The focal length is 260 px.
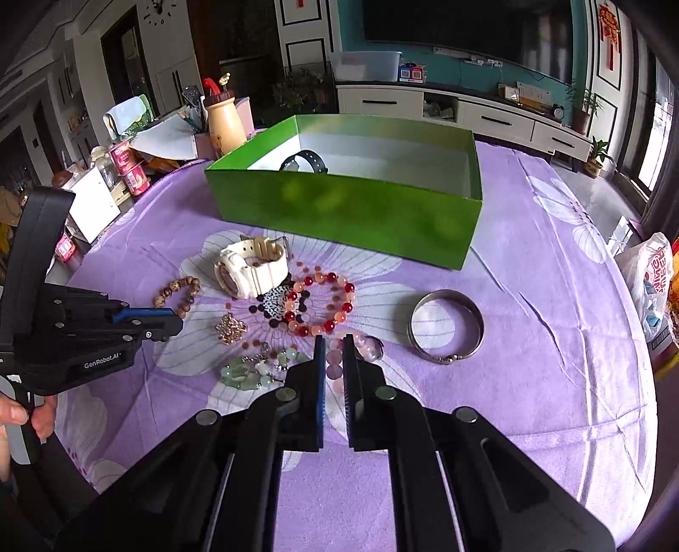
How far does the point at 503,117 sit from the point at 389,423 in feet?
6.609

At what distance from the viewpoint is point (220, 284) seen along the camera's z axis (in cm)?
22.9

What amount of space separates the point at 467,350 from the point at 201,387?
0.647ft

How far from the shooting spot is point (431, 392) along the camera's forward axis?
151mm

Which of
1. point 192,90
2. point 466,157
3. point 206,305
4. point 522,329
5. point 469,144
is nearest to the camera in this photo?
point 522,329

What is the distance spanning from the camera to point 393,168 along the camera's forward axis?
0.347 m

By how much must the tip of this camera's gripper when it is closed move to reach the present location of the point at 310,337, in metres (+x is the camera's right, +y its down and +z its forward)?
(-0.020, 0.008, 0.059)

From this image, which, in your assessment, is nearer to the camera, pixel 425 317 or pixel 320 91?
pixel 425 317

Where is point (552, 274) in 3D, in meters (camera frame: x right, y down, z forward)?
(0.225, -0.003, 0.201)

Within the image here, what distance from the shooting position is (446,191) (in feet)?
0.983

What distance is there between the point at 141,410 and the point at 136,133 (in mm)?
703

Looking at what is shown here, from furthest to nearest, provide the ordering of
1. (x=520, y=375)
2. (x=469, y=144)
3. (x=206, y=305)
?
(x=469, y=144)
(x=206, y=305)
(x=520, y=375)

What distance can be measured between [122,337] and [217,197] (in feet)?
0.657

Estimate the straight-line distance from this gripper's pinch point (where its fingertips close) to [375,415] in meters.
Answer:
0.063

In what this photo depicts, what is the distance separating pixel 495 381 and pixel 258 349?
0.174 m

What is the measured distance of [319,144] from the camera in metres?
0.389

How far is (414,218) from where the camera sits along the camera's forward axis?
0.195 meters

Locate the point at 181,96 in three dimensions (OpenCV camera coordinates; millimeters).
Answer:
(-1641, -1921, 1921)

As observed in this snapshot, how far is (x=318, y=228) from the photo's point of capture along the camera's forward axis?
0.247 meters

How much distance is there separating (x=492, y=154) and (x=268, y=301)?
476 millimetres

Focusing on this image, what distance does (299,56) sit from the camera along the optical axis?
1.531m

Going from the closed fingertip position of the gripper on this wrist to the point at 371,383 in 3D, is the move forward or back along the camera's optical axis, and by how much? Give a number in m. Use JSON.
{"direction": "back", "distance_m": 0.050}

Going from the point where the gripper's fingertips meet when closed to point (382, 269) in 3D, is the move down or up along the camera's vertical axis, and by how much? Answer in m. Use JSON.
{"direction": "up", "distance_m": 0.043}

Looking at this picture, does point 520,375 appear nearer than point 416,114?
Yes

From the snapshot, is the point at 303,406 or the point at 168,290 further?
the point at 168,290

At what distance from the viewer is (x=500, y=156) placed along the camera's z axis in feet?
1.295

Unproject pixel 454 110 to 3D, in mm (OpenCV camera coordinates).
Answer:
(833, -1161, 1421)
